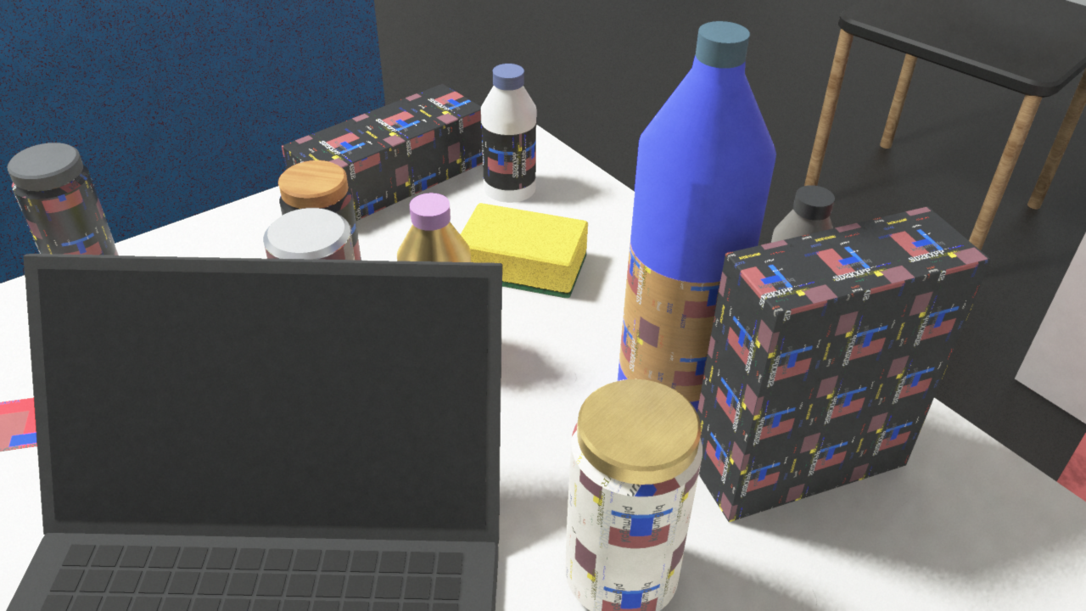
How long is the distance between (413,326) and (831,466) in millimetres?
312

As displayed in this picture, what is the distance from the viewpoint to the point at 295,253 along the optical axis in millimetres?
693

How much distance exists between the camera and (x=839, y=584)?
625 mm

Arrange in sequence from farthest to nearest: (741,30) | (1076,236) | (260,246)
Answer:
1. (1076,236)
2. (260,246)
3. (741,30)

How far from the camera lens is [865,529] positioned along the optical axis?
2.161ft

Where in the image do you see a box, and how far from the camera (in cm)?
(830, 355), 57.7 cm

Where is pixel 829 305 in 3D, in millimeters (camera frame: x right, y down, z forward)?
(167, 0, 544)

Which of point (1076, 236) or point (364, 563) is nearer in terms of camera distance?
point (364, 563)

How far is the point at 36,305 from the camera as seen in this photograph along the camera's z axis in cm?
60.8

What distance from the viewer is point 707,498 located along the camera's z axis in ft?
2.222

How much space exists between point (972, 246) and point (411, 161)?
0.550 meters

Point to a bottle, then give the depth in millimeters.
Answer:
(509,137), 910 millimeters

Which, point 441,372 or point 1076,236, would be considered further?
point 1076,236

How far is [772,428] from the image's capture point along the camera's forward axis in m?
0.605

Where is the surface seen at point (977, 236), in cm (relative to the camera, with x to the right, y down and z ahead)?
(87.9, -14.0, 188.2)

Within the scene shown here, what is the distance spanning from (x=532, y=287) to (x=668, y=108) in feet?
0.984

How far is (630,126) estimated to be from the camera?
243.3 cm

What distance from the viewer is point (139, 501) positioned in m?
0.629

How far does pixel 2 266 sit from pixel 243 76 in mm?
393
